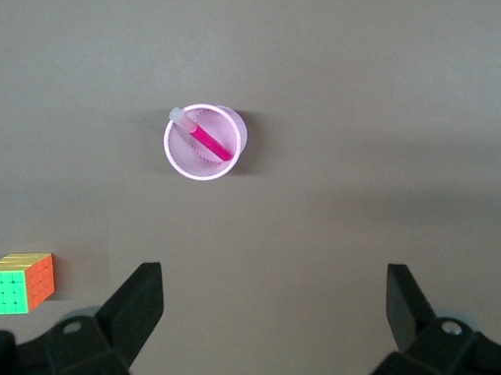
sideways offset of the pink cup located at (171, 155) from fingertips	14.2 cm to the left
fingertip line-up move for the pink marker located at (210, 141)	10.2 cm to the left, 3.6 cm up
Camera frame vertical offset sign from the gripper's centerline for the pink cup located at (171, 155)	up
fingertip advance needed to reach the pink marker located at (210, 141)	32.6 cm
fingers to the pink cup located at (171, 155) forward along the approach axis	29.2 cm
